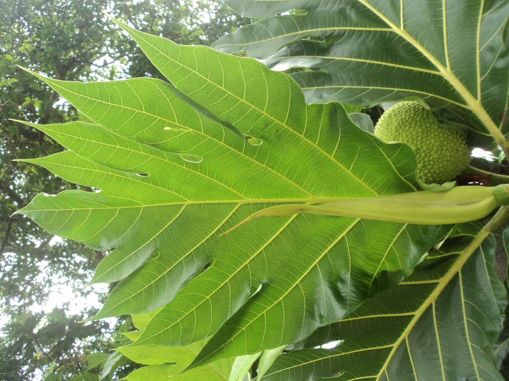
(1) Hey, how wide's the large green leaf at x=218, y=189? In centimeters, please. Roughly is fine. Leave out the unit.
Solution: 32
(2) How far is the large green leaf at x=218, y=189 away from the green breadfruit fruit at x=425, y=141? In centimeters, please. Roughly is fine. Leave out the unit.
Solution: 24
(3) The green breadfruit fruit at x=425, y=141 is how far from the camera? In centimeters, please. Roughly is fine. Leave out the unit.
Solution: 66
